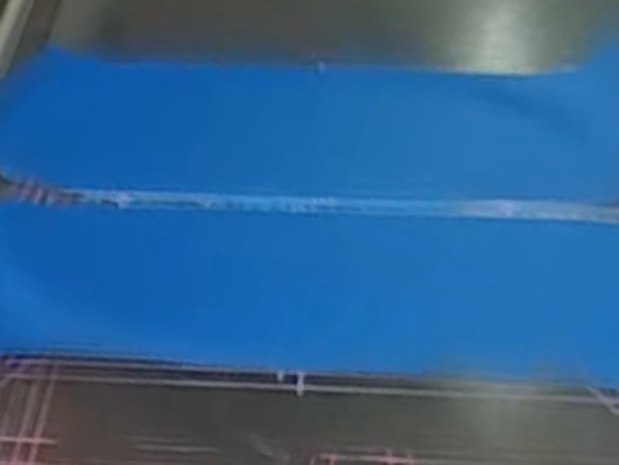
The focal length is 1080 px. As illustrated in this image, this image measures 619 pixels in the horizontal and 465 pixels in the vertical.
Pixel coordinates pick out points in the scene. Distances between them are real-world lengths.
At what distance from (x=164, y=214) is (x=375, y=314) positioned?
0.147 meters

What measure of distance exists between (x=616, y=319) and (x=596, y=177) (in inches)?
3.54

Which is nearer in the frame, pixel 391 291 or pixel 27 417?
pixel 27 417

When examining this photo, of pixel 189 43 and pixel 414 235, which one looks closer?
pixel 414 235

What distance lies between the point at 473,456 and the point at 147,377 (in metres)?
0.180

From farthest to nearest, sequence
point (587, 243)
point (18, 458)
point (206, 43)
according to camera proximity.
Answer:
point (206, 43) > point (587, 243) > point (18, 458)

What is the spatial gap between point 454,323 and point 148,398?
0.666ft

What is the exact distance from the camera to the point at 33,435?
0.564m

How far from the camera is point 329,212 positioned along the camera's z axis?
679 millimetres

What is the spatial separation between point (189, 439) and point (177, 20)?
0.431 m

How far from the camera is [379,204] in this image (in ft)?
2.228

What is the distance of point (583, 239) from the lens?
663mm

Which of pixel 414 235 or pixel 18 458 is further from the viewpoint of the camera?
pixel 414 235

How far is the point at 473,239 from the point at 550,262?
0.048 metres

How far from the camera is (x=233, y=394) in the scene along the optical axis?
0.581m

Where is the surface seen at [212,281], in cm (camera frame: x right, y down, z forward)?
(-6.1, 3.1, 67.8)

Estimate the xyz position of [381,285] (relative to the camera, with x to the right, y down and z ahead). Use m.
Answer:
(0.045, 0.033, 0.685)

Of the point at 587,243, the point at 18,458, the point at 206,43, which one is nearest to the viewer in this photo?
the point at 18,458

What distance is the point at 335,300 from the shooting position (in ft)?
2.243

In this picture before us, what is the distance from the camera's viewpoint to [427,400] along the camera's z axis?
57.5cm

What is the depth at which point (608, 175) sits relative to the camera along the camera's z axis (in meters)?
0.689

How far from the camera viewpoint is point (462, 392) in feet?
1.899

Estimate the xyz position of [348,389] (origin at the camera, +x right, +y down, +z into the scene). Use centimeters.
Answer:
(2.1, 8.4, 58.3)
